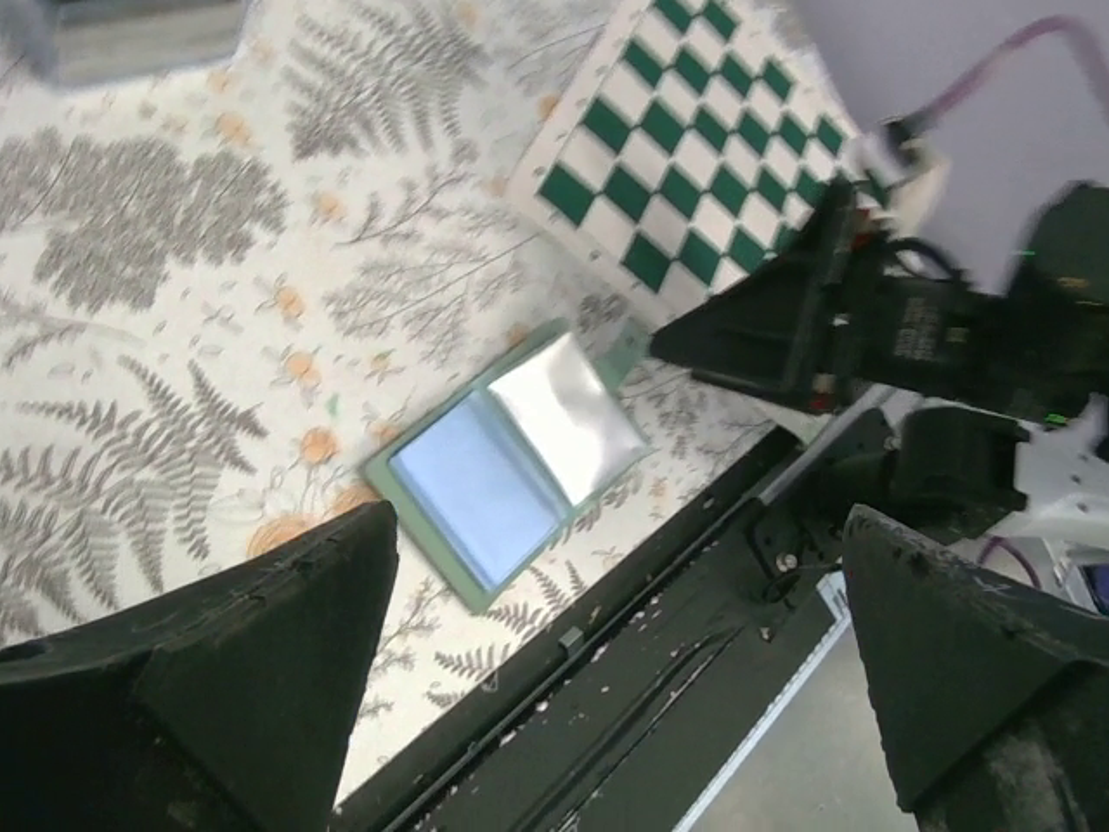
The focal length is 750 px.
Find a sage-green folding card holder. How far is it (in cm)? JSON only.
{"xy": [510, 458], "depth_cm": 43.4}
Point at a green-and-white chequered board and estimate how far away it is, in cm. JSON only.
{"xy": [678, 165], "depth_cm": 57.4}
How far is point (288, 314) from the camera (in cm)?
38.8
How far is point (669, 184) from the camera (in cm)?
56.4
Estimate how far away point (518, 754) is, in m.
0.413
